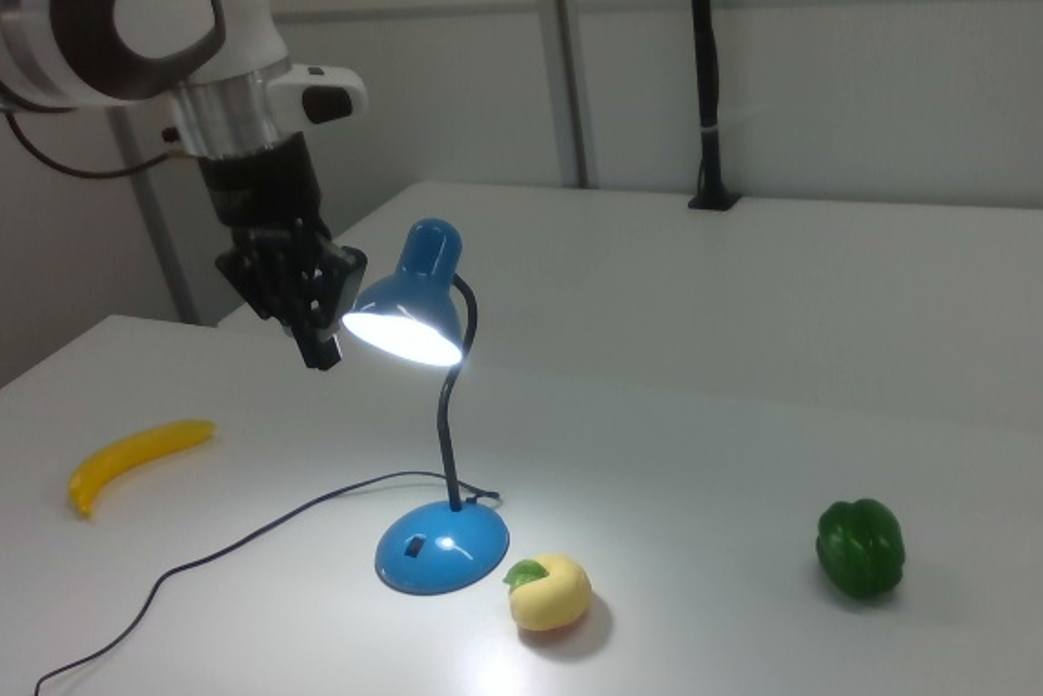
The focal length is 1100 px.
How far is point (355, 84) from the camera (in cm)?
75.2
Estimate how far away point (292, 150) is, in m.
0.765
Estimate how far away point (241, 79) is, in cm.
71.9
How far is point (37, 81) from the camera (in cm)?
64.7
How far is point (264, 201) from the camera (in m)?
0.763
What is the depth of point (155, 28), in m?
0.641
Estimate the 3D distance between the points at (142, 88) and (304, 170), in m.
0.142
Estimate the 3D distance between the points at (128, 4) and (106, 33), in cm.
2.1
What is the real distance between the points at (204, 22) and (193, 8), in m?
0.011
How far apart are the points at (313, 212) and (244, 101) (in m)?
0.093
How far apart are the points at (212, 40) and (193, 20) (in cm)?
2.2
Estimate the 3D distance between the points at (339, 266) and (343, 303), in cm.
5.0
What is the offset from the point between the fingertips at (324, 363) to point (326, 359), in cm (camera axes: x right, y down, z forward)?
0.5, -0.2, -1.5
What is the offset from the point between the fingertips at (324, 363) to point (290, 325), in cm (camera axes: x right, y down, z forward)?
-2.1, -2.8, -2.4
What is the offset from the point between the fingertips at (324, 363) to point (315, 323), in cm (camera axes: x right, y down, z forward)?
0.2, -2.8, -3.9
